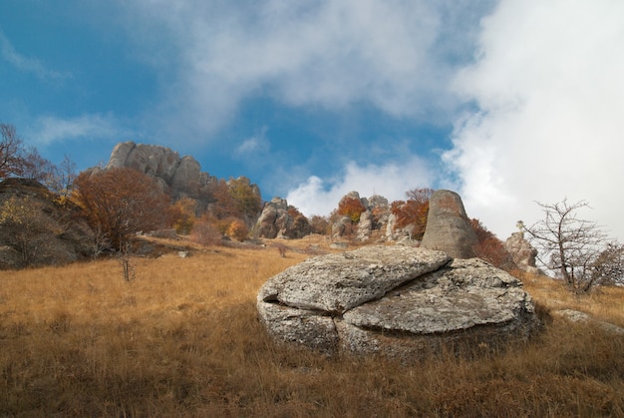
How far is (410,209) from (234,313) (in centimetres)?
2990

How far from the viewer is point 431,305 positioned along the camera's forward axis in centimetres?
616

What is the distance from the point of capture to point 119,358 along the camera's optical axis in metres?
5.13

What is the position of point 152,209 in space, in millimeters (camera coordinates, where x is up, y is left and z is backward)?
(0, 13174, -24422)

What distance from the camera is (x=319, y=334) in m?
5.96

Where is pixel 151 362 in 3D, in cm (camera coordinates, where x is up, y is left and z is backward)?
(-264, 277, -510)

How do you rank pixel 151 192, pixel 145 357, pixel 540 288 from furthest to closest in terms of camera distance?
pixel 151 192 > pixel 540 288 > pixel 145 357

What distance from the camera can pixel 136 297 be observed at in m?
9.59

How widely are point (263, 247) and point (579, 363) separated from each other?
31.3m

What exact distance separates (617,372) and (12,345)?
34.6 feet

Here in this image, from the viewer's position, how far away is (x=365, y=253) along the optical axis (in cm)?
838

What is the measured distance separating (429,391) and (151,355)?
4749 mm

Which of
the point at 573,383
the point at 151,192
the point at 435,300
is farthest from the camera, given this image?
the point at 151,192

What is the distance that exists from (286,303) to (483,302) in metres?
4.30

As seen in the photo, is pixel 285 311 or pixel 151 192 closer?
pixel 285 311

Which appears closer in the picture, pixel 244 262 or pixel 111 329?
pixel 111 329

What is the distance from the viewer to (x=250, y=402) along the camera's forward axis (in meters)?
4.08

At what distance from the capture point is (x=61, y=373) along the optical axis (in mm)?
4535

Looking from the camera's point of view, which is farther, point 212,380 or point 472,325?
point 472,325

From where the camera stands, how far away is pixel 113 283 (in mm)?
11922

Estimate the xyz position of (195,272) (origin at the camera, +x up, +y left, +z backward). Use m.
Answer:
(-3.16, 5.76, -14.71)

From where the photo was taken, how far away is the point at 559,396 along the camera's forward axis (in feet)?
12.8

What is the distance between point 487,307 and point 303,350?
3911mm
